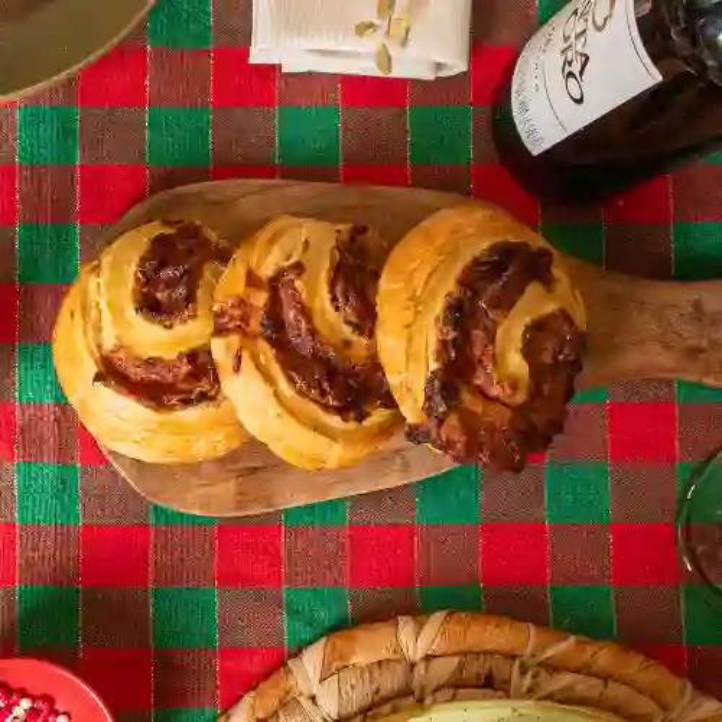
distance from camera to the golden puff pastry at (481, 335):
29in
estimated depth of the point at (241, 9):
33in
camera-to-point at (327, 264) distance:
29in
